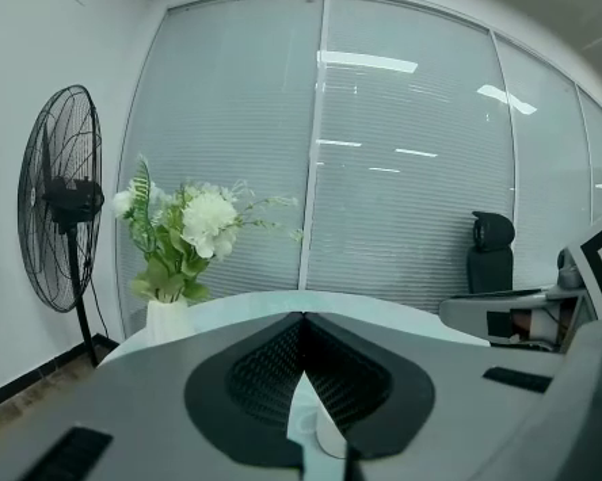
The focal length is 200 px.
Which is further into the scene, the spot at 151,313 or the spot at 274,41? the spot at 274,41
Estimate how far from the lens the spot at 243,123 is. 83.1cm
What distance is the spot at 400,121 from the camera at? 77.4cm
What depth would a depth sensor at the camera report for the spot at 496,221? 68.5cm
